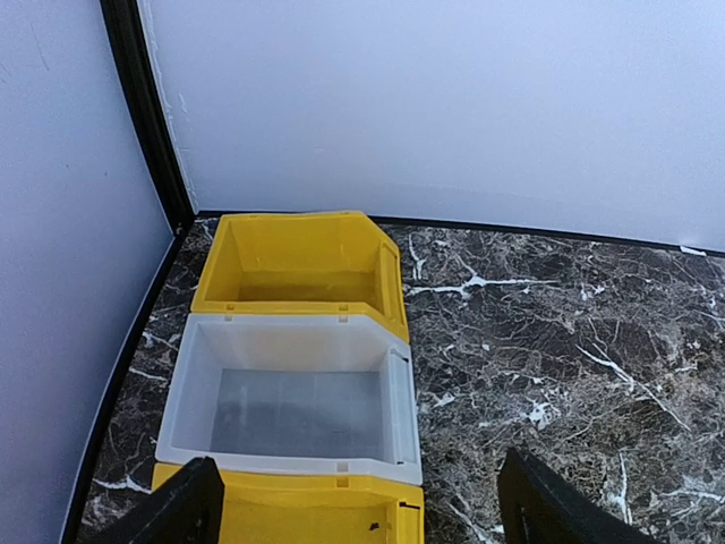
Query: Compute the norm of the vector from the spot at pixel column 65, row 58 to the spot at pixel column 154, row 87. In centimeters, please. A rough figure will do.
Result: 13 cm.
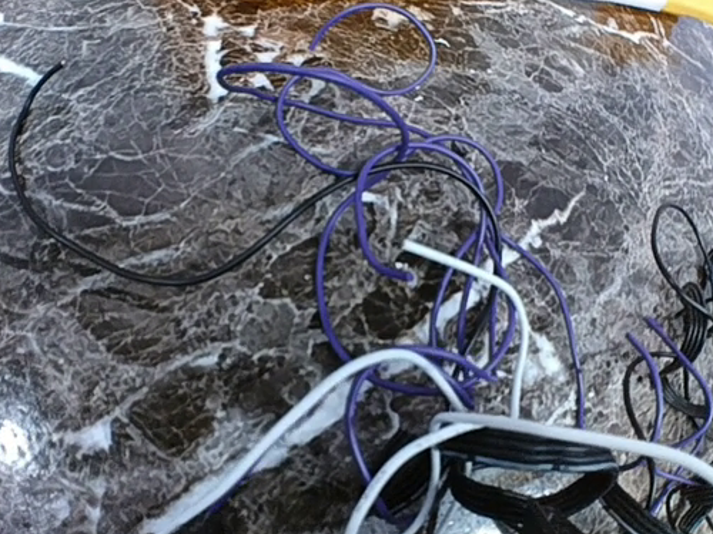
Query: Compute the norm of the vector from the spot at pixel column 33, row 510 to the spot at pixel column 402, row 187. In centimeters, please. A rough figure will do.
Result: 13 cm.
